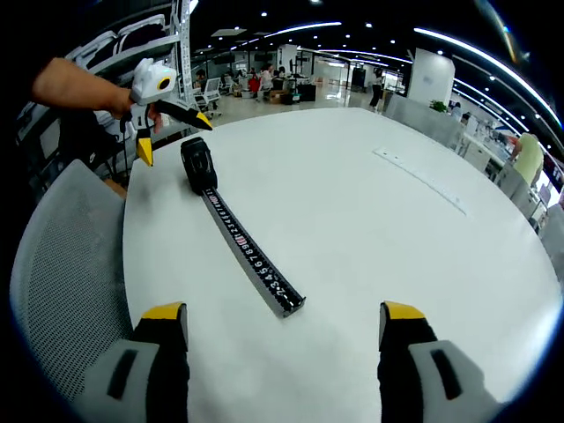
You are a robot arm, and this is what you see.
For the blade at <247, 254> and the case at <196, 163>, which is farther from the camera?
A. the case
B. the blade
A.
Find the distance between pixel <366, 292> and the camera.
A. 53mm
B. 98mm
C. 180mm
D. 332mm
C.
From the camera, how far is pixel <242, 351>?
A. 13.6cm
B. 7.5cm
A.
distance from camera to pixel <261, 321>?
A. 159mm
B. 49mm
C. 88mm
A.
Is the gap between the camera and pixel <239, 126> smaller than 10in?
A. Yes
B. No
B.
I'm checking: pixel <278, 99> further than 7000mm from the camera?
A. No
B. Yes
A.
